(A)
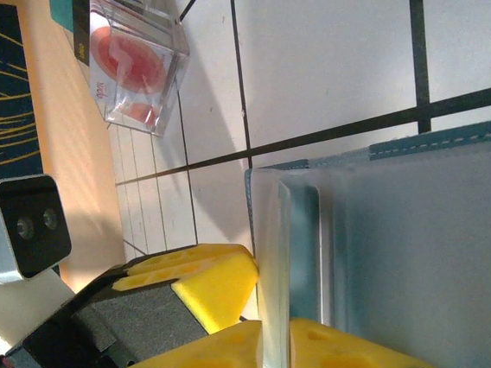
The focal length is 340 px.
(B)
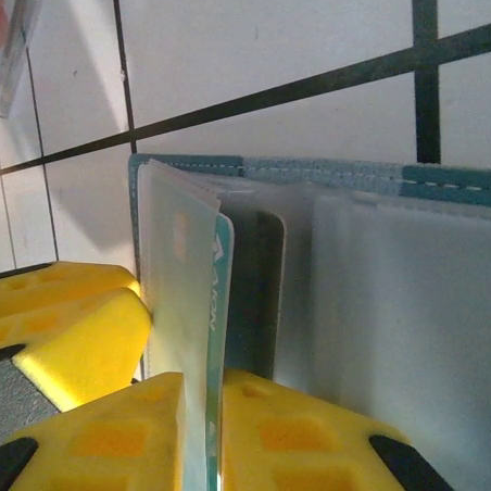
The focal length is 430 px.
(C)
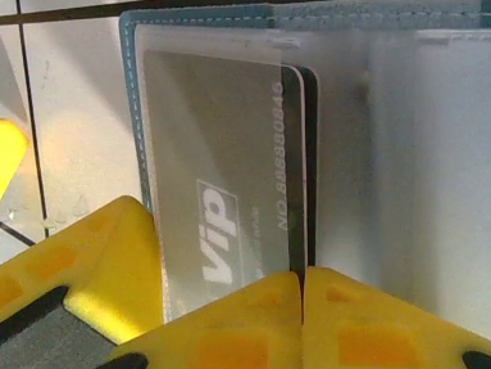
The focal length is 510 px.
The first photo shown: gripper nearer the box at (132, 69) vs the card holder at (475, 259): the card holder
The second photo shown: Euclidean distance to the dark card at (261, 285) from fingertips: 1 in
